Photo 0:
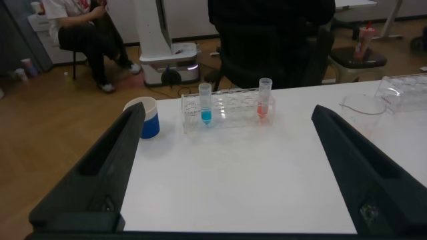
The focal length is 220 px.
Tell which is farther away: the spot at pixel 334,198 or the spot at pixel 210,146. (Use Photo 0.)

the spot at pixel 210,146

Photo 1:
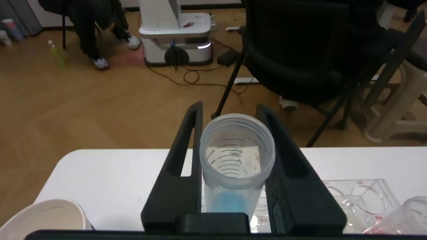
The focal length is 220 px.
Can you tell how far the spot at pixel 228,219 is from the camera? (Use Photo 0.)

38.2 centimeters

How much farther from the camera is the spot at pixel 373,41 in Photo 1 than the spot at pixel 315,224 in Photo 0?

32.3 centimeters

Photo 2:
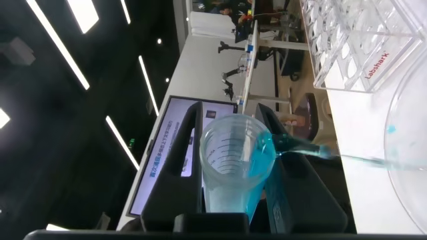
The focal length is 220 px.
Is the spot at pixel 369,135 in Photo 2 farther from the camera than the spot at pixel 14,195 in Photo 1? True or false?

false

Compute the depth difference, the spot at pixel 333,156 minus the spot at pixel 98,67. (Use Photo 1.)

-146.3 centimeters

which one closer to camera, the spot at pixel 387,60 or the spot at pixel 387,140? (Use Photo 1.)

the spot at pixel 387,60

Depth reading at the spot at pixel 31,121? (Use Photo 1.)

141.0 centimeters

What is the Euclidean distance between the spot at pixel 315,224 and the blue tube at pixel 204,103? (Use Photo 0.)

33.4 centimeters

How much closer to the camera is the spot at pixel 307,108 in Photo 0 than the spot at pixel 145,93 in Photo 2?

405.7 centimeters

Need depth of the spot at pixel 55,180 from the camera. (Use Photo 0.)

135.5 centimeters

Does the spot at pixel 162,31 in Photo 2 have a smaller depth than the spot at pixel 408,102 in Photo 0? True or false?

false

